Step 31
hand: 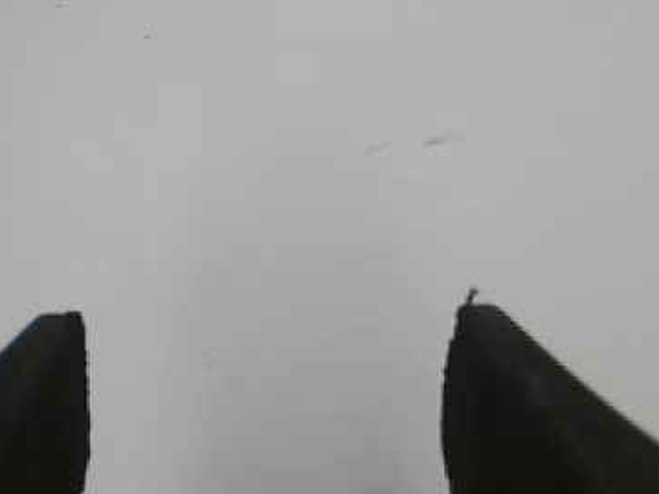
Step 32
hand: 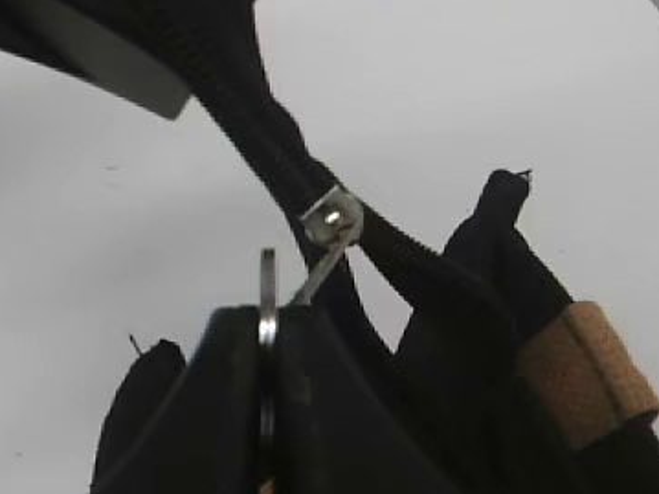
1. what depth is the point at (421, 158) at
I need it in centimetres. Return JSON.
{"answer_cm": 43.5}
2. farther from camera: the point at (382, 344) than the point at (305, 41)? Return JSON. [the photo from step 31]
{"answer": false}
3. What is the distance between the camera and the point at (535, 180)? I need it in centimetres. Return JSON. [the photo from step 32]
{"answer_cm": 43.6}
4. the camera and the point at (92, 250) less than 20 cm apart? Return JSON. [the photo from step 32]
{"answer": false}
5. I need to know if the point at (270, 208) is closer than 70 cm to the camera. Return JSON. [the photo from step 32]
{"answer": true}
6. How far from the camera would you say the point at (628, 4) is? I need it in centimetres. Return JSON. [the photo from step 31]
{"answer_cm": 44.5}
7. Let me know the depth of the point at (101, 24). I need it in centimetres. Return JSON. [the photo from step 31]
{"answer_cm": 40.9}
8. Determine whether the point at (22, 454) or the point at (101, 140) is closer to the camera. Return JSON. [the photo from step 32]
{"answer": "point at (22, 454)"}
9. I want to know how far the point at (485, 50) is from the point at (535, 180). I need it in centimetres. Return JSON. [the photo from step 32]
{"answer_cm": 8.3}
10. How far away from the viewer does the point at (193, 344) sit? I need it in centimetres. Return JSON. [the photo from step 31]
{"answer_cm": 34.0}
